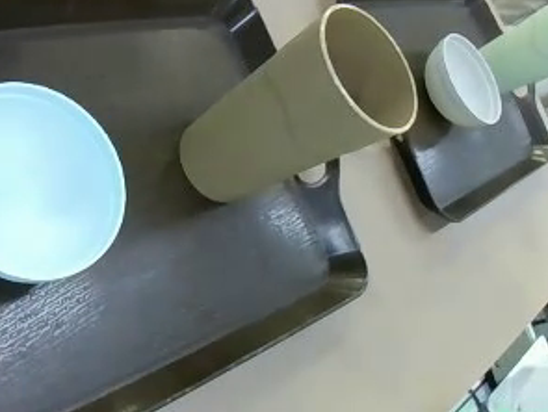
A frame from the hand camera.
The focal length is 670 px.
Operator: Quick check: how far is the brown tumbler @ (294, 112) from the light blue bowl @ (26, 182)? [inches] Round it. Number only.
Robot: 7
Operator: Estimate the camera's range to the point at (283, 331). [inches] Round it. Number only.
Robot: 20
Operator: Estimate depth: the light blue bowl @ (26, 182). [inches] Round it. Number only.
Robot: 15
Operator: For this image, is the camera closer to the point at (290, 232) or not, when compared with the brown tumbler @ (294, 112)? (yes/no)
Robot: no
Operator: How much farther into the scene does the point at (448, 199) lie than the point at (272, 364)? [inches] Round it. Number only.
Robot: 11
